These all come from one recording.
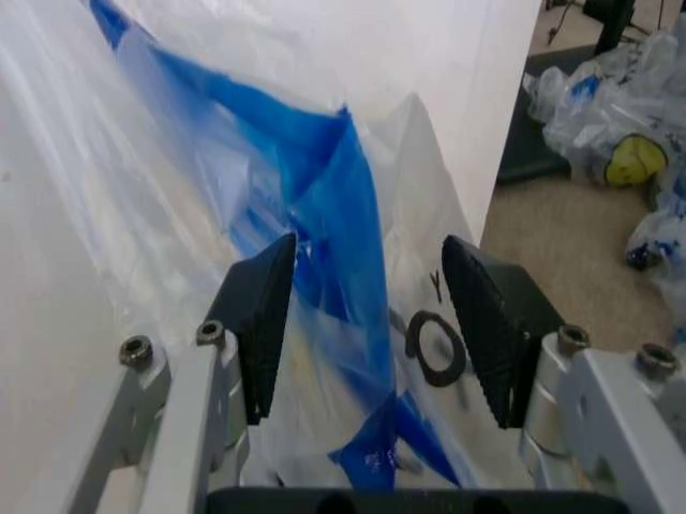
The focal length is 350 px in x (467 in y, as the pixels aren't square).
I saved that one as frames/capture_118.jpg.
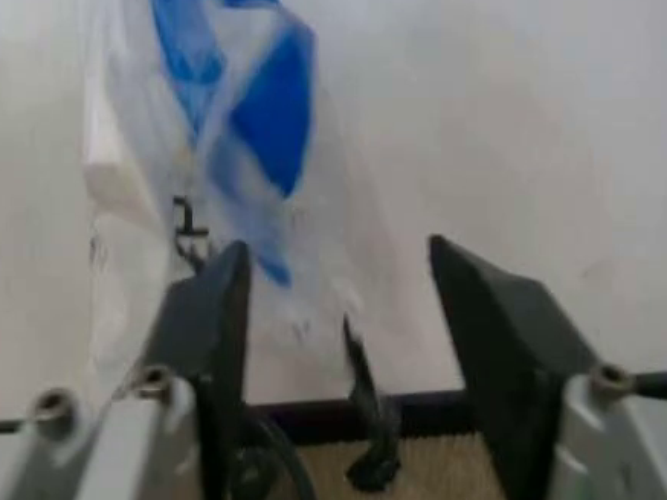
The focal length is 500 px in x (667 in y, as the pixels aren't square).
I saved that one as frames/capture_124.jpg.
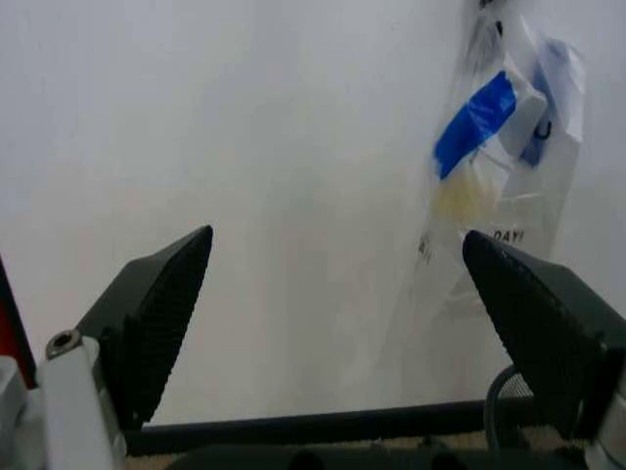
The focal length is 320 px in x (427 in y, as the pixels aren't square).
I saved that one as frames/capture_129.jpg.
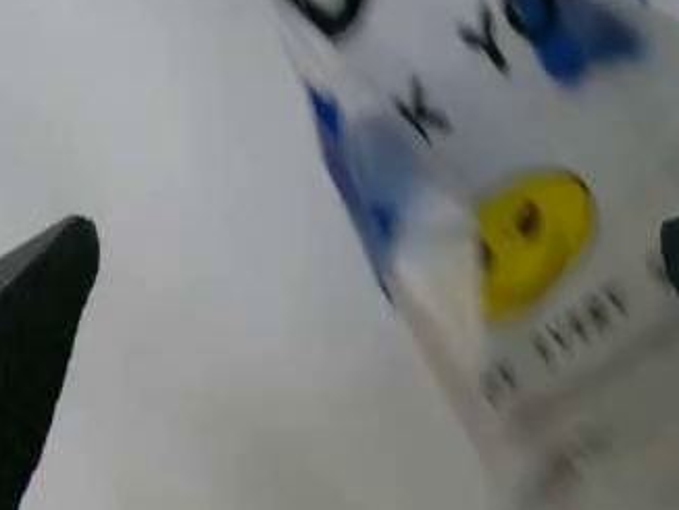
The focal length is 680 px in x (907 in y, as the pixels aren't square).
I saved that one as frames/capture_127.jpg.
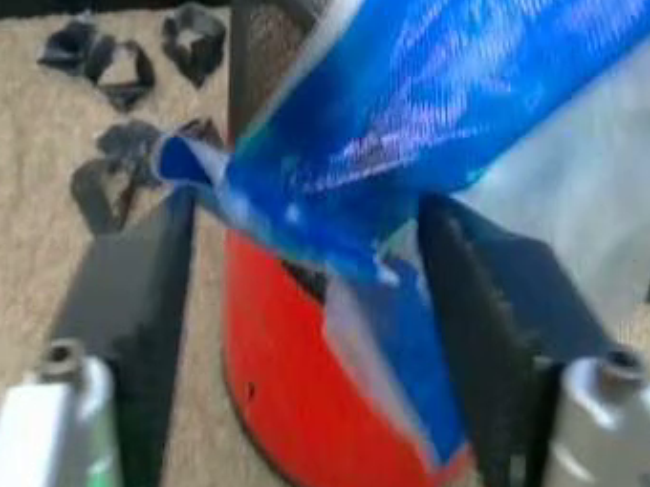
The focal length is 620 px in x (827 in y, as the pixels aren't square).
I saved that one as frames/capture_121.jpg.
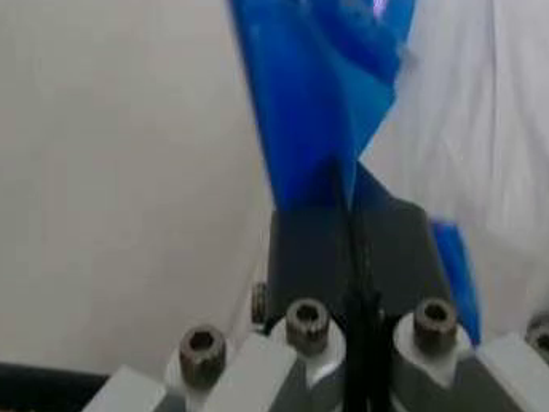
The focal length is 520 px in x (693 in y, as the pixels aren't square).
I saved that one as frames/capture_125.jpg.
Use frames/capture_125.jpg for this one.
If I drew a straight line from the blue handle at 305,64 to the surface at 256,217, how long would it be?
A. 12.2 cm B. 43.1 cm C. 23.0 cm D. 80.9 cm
B
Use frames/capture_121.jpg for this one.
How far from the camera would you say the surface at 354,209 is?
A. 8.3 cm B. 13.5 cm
B
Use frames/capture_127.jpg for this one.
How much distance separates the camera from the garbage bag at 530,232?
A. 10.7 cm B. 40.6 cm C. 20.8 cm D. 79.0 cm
B
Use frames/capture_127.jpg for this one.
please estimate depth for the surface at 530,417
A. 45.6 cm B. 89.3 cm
A
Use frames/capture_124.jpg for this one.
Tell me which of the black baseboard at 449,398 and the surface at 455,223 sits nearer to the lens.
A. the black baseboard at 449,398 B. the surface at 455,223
B
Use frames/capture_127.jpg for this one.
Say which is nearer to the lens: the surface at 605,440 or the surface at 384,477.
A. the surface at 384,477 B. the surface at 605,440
B
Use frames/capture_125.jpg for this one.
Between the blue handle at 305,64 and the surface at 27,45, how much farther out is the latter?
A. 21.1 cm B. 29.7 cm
B
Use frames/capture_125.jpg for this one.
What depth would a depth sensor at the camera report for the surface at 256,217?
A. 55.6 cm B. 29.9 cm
A
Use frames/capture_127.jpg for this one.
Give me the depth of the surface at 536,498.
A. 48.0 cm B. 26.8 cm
A
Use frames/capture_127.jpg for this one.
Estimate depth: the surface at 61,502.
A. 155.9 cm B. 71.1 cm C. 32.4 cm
B
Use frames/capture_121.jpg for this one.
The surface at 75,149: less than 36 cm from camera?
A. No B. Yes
A
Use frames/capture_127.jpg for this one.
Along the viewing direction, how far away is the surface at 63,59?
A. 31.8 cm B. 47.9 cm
B
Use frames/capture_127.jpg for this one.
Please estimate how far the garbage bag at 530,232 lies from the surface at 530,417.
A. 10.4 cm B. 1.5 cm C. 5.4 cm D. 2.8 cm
A
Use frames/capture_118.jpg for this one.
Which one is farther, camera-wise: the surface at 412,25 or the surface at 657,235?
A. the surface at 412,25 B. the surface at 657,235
B
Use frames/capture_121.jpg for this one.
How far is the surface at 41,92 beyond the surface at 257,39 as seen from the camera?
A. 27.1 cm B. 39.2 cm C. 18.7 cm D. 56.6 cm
A
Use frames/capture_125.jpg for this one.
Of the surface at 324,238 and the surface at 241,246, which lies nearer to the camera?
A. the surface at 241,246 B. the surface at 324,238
B
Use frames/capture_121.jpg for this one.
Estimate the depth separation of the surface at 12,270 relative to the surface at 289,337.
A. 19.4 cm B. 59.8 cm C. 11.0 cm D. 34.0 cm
C
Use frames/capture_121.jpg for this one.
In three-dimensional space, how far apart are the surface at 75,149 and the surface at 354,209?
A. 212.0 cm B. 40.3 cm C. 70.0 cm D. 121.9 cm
B
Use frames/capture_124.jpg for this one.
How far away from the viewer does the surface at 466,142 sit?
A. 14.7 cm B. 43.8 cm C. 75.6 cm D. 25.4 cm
B
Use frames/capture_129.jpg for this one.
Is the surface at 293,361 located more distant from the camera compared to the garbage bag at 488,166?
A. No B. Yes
B
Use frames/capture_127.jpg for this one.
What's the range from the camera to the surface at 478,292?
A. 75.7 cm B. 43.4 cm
B
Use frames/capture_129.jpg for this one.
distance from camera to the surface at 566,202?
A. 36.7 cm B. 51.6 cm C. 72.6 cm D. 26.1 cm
B
